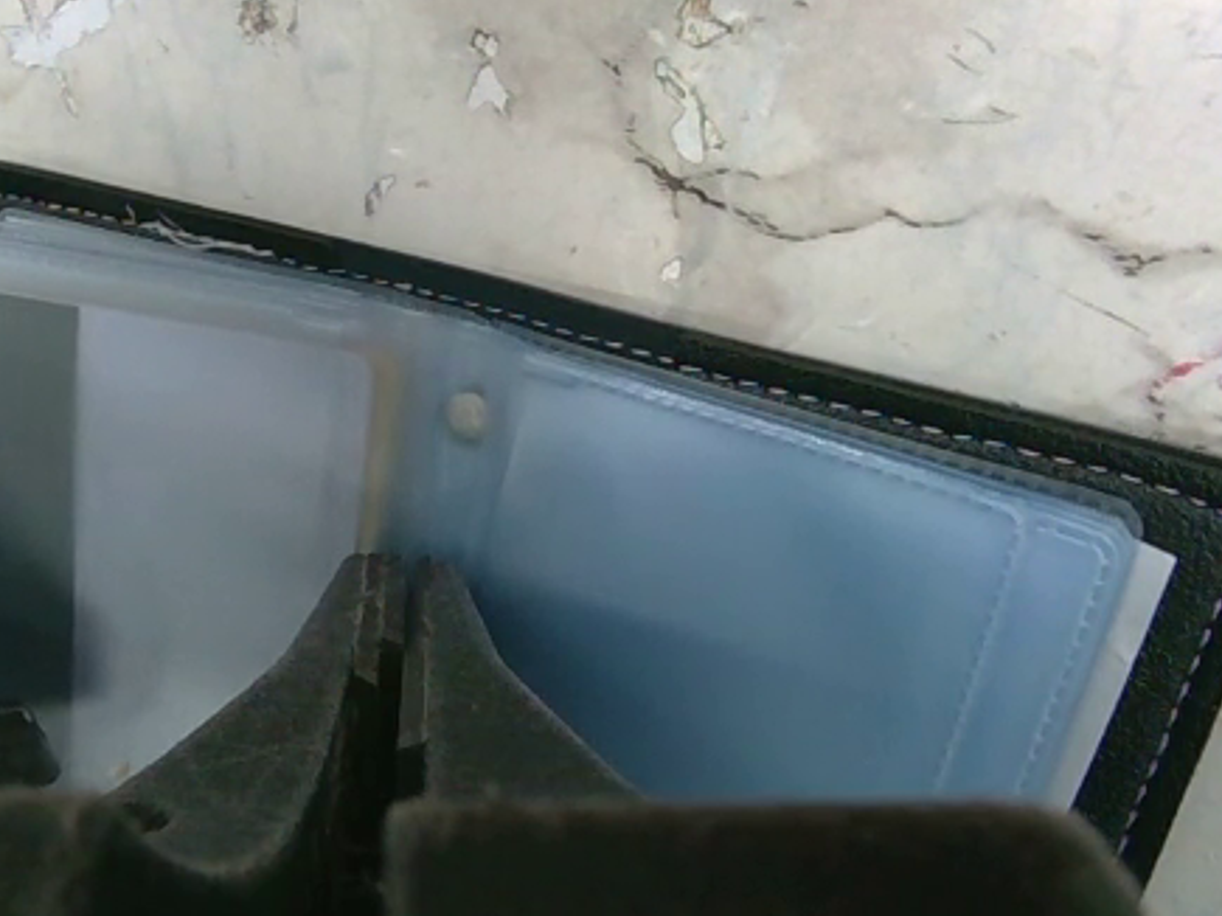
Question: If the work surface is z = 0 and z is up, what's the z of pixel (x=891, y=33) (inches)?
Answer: 0.0 in

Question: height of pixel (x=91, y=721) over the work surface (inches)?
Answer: 0.6 in

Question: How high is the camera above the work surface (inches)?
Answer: 5.0 in

